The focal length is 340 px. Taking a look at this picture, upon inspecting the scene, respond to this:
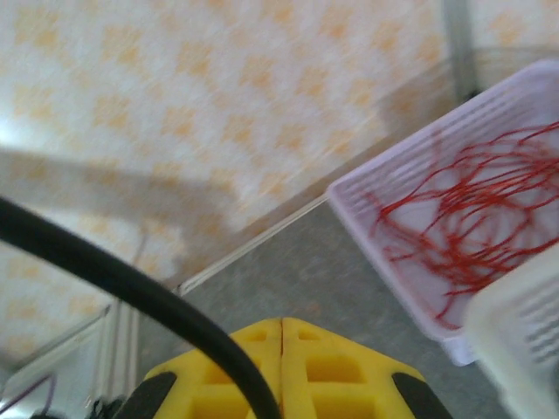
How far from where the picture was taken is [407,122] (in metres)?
0.652

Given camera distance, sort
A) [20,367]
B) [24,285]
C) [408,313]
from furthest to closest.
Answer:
1. [20,367]
2. [24,285]
3. [408,313]

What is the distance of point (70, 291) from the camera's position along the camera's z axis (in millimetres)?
617

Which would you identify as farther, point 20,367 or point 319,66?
point 20,367

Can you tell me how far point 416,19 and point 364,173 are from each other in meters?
0.296

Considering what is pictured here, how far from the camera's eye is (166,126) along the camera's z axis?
521mm

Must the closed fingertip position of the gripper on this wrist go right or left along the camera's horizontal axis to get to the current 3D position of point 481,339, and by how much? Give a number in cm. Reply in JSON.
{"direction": "right", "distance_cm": 13.6}

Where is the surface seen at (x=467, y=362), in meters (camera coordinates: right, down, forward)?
(0.170, 0.144, 0.312)

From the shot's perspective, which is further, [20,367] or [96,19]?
[20,367]

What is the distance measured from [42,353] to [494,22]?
3.209ft

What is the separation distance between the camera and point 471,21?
0.553 meters

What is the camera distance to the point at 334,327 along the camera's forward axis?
0.406 metres

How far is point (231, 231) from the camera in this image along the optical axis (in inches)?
25.86

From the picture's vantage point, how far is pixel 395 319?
14.92 inches

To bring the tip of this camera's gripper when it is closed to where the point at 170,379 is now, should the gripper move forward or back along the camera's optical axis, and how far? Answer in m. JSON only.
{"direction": "back", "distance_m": 0.032}

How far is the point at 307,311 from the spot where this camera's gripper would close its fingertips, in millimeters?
363

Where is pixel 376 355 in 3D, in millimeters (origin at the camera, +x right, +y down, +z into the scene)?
(19, 31, 70)

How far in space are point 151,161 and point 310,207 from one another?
10.92 inches

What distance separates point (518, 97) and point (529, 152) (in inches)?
3.17

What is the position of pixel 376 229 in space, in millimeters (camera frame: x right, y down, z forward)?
(127, 31, 467)

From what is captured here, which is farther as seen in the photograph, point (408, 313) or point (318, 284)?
point (318, 284)

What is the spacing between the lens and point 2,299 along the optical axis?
1.915 ft

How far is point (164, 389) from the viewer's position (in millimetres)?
58

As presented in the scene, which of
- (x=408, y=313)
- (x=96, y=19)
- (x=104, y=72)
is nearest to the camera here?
(x=408, y=313)

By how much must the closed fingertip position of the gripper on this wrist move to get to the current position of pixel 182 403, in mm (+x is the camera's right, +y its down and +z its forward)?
(-16, -3, -39)

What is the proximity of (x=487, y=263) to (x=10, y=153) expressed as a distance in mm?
628

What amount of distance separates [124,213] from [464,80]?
0.644m
